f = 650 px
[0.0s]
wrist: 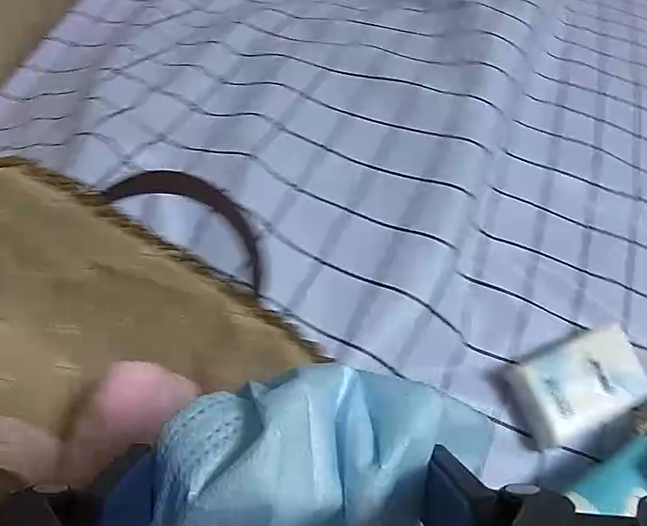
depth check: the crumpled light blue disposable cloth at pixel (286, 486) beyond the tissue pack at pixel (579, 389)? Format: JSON {"value": false}
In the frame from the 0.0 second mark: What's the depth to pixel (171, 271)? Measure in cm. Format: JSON {"value_cm": 25.9}
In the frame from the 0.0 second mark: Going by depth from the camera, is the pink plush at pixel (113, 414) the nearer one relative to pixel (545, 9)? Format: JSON {"value": true}
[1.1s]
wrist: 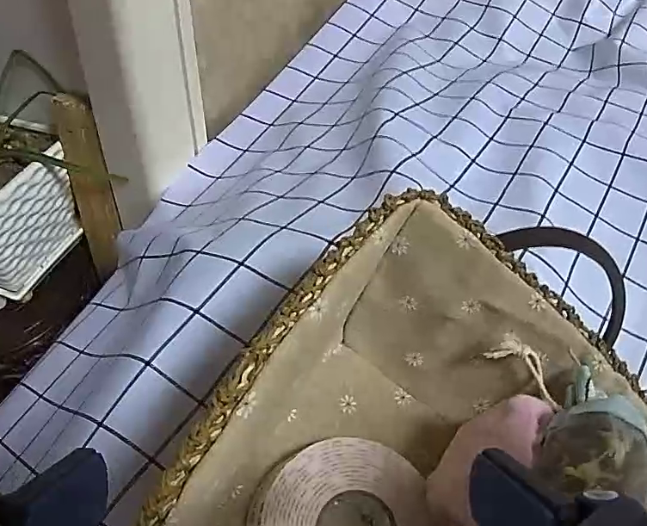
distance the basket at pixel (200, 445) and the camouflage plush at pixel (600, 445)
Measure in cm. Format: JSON {"value_cm": 16.1}
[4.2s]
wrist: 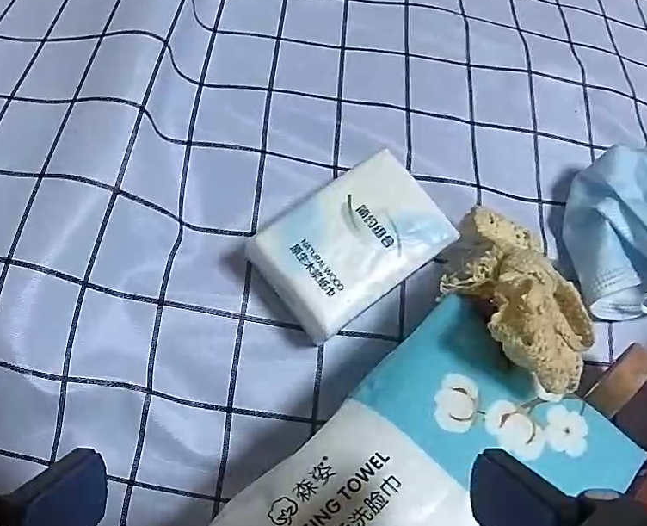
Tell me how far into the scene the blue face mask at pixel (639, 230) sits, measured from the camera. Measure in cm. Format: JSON {"value_cm": 27.2}
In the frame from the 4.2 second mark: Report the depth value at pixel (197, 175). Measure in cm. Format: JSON {"value_cm": 28.3}
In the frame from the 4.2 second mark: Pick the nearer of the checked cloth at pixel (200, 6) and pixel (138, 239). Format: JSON {"value": "pixel (138, 239)"}
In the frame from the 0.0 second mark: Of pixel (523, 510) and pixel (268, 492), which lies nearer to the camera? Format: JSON {"value": "pixel (523, 510)"}
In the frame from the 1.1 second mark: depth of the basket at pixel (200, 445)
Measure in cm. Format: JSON {"value_cm": 17.9}
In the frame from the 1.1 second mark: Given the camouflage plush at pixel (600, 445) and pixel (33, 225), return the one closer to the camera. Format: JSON {"value": "camouflage plush at pixel (600, 445)"}
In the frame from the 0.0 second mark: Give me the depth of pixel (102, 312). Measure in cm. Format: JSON {"value_cm": 27.2}
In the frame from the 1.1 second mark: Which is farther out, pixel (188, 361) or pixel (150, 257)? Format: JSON {"value": "pixel (150, 257)"}
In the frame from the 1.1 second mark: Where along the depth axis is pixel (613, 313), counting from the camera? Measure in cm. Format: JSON {"value_cm": 27.9}
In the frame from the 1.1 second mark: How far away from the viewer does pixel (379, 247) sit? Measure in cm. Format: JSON {"value_cm": 25.5}
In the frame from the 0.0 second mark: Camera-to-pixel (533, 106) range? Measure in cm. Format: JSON {"value_cm": 48.3}
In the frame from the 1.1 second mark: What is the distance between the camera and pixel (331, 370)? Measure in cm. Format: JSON {"value_cm": 30.9}
